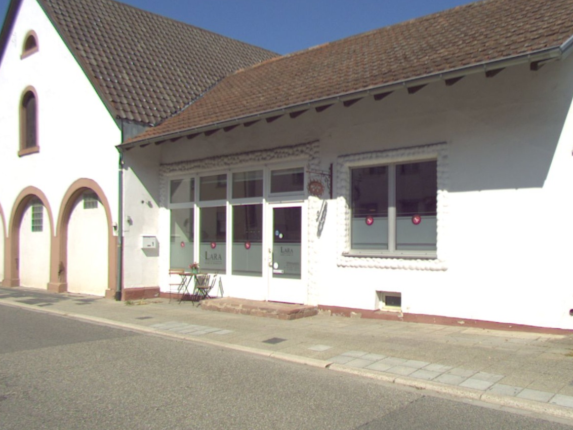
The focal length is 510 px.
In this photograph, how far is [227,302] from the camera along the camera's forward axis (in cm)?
1127

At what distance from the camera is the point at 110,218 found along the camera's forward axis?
13.9 metres

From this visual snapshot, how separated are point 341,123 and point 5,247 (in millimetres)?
13814

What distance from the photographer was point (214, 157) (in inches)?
496

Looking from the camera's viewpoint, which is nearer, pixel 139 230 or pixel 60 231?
pixel 139 230

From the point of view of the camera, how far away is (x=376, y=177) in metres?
15.7

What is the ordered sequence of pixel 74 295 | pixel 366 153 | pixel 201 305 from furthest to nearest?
pixel 74 295
pixel 201 305
pixel 366 153

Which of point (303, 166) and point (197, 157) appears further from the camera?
point (197, 157)

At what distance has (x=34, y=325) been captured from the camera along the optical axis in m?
9.91

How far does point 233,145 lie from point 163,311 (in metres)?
4.00

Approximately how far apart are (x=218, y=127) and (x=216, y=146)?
1.86m

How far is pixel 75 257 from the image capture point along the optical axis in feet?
51.0

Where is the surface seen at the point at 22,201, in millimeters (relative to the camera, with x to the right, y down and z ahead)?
(-8680, -415, 17709)

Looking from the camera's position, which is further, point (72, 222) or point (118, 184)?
point (72, 222)

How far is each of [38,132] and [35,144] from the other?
1.65 feet

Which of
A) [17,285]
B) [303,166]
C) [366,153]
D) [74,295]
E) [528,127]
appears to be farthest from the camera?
[17,285]

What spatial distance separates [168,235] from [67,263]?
13.4 feet

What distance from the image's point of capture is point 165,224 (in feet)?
45.2

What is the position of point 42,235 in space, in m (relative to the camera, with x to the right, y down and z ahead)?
(-7.71, 0.65, 16.99)

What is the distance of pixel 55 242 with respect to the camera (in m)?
16.0

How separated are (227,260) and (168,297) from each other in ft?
8.31

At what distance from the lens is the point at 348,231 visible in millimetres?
9921

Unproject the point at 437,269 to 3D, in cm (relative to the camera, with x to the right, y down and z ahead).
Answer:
(259, 91, 847)
